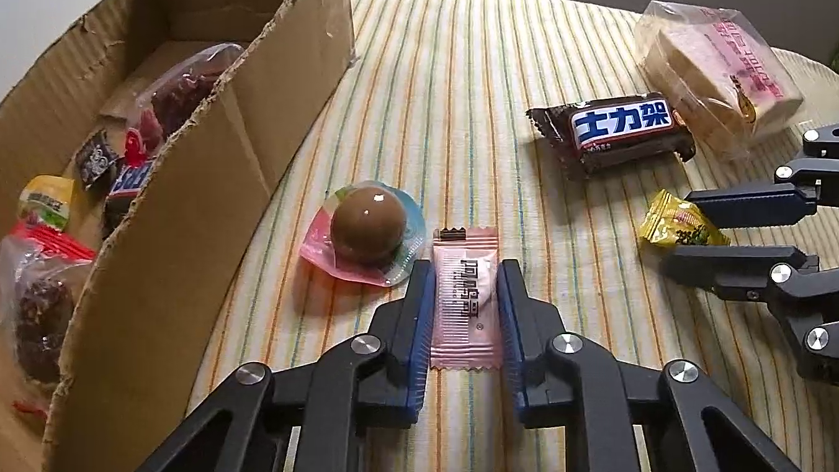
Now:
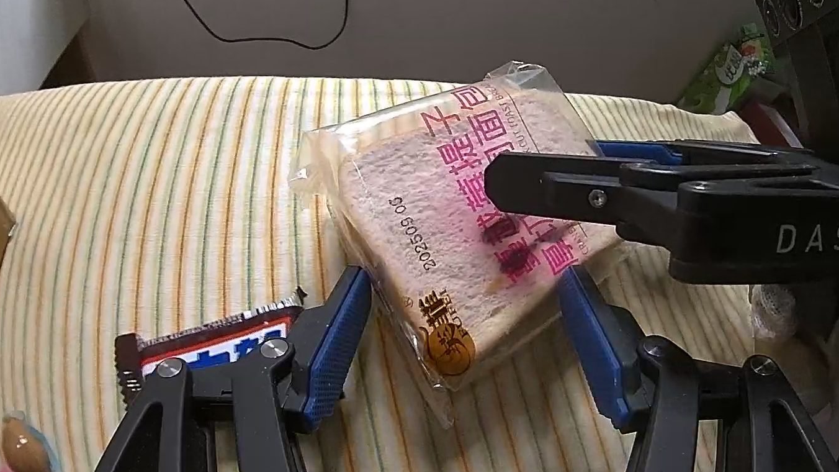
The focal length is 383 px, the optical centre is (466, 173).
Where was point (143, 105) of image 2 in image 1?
[476, 0]
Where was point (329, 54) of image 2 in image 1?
hidden
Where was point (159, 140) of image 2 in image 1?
[507, 19]
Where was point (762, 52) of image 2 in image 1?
out of view
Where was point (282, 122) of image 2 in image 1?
[595, 23]
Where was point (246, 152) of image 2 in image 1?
[579, 34]
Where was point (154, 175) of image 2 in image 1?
[514, 36]
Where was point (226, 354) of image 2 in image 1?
[635, 110]
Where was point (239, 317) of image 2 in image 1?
[636, 95]
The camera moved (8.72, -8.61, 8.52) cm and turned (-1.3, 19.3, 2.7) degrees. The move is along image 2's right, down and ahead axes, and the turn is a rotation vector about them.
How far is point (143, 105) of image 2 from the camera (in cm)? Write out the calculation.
In image 1: (476, 0)
Lens distortion: too large to triangulate
Depth: about 14.1 cm
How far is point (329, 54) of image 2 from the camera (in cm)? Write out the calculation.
In image 1: hidden, so can't triangulate
Depth: about 50.7 cm
